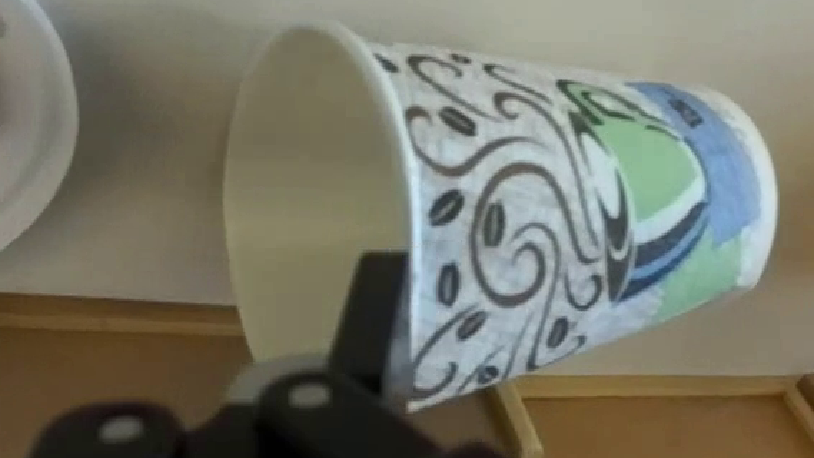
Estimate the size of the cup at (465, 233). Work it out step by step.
Real size ≈ 13.2 cm
Opposite edges: (224, 193), (755, 282)
Size in pixels = √((755 - 224)² + (282 - 193)²) = 538 px
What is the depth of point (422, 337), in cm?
19.2
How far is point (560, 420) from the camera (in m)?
0.35
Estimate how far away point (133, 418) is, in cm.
10.8
